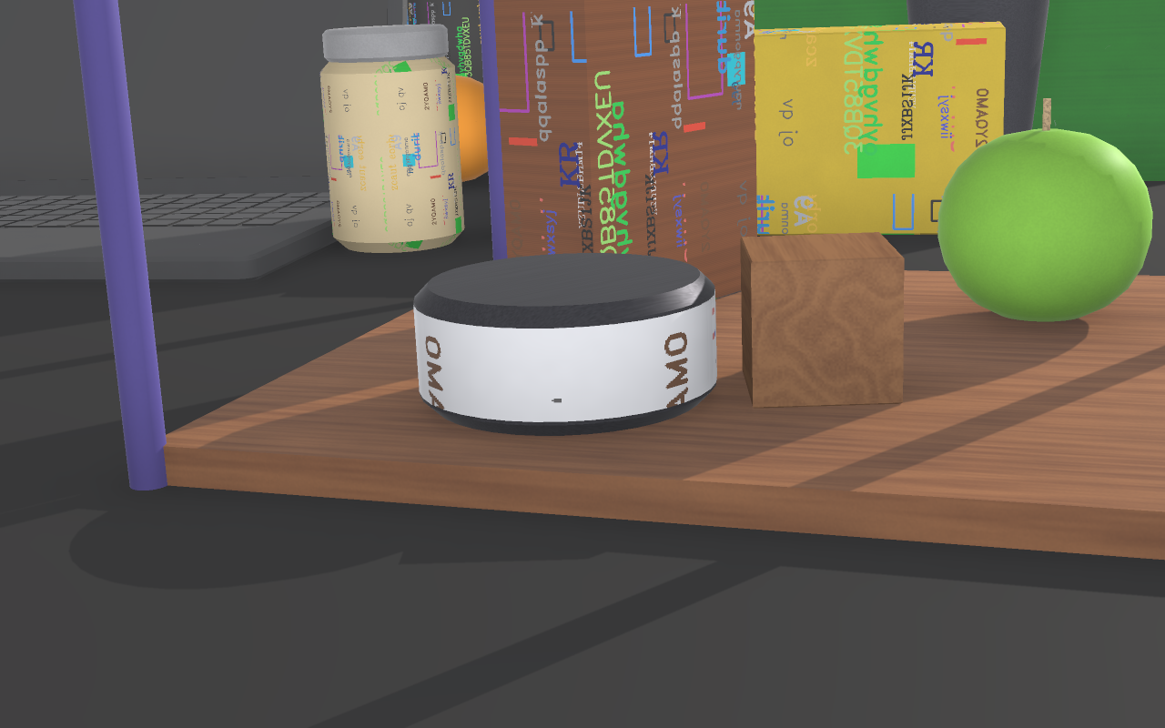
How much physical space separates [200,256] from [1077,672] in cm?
50.4

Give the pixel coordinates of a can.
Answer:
(566, 343)

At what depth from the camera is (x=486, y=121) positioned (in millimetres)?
650

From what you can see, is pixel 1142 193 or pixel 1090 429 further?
pixel 1142 193

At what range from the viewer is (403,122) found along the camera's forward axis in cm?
74.6

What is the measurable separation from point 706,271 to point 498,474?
0.198 meters

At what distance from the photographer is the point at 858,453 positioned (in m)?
0.389

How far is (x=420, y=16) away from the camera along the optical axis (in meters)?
1.053

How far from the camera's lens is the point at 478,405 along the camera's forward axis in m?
0.415

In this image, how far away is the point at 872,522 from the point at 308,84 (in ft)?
2.048

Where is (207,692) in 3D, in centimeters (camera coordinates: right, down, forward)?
(-7.1, 6.2, 29.8)

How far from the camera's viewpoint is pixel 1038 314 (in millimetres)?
503

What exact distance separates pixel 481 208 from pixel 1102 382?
0.506 m

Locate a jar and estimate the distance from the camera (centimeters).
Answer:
(391, 137), 74.6 centimeters

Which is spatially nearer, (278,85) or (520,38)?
(520,38)

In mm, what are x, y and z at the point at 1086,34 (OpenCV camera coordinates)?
(283, -185, 883)

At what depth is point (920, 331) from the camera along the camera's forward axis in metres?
0.512

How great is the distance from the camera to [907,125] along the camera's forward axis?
2.436ft

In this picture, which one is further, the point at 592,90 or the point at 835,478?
the point at 592,90
